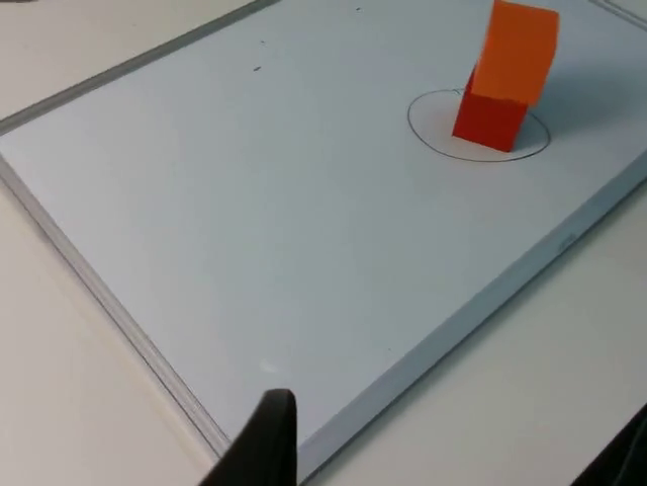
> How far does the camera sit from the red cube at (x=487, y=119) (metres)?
Roughly 0.497 metres.
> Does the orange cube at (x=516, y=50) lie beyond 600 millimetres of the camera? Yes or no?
No.
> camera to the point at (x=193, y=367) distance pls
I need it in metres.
Maybe 0.400 metres.
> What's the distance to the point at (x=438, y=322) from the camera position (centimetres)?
42.3 centimetres or so.
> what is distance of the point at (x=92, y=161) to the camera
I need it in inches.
Roughly 19.9 inches.
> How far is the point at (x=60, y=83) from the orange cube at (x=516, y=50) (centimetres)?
The distance is about 39.7 centimetres.
